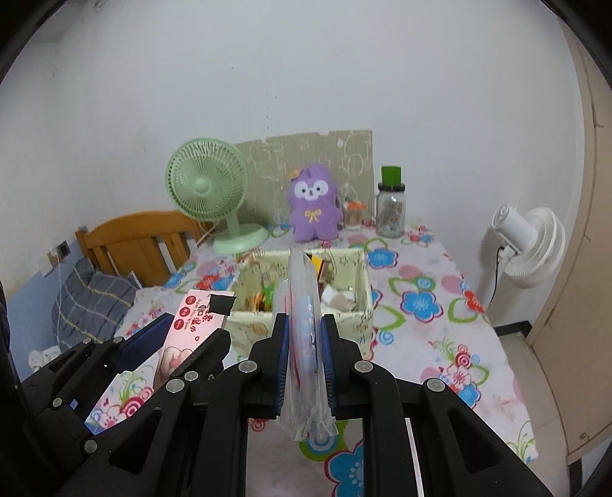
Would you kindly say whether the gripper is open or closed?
Mostly closed, with a plastic bag between its jaws
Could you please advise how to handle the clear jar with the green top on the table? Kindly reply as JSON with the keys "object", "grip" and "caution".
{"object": "clear jar with green top", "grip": "hold gently but firmly around the body and keep it upright", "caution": "it may be glass, so avoid squeezing, knocking or dropping it"}
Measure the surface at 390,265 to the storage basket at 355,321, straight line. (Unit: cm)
Just about 27.8 cm.
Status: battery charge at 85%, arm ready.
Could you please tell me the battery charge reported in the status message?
85%
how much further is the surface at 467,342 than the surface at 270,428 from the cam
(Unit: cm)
I'd say 5.5 cm.
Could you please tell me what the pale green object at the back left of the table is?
It is a pale green electric fan on a stand.
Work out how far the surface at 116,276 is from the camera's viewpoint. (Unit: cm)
About 85.5 cm.
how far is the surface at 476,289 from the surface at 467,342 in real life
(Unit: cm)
My estimate is 71.7 cm.
